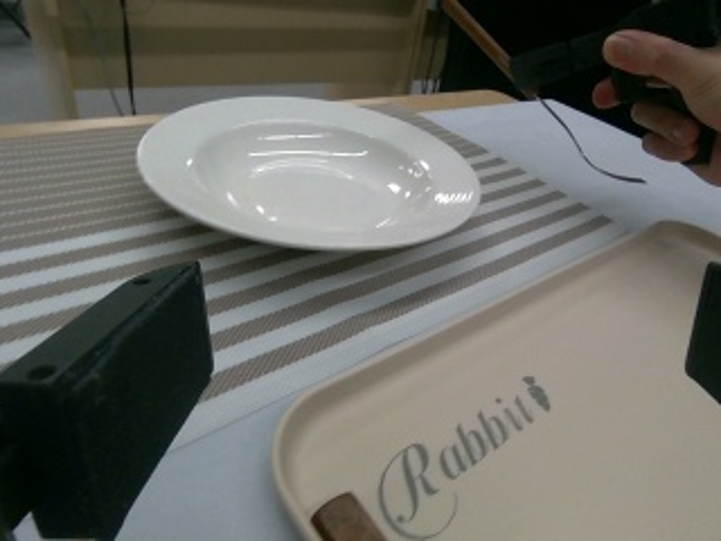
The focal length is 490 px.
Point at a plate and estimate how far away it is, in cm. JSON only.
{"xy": [307, 174], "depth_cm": 35.3}
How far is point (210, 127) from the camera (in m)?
0.335
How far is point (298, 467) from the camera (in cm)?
17.7
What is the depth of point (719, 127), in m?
0.308
